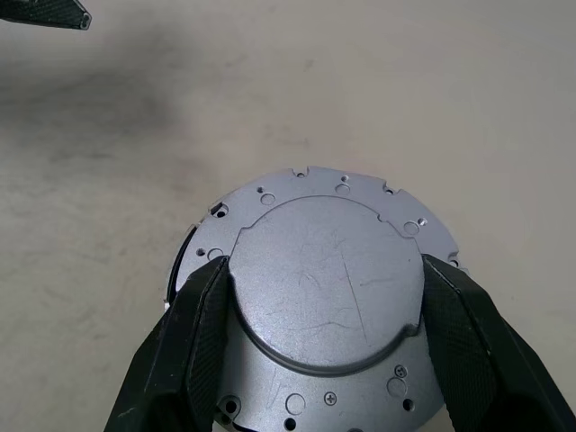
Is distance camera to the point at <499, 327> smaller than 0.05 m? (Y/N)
N

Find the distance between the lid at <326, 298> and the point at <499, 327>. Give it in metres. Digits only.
0.038

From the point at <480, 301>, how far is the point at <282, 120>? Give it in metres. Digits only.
0.134

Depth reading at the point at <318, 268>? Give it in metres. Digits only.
0.096

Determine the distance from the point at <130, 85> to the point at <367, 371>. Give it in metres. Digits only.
0.175

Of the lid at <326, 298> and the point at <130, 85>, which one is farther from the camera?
point at <130, 85>

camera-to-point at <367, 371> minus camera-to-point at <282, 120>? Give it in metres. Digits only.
-0.100

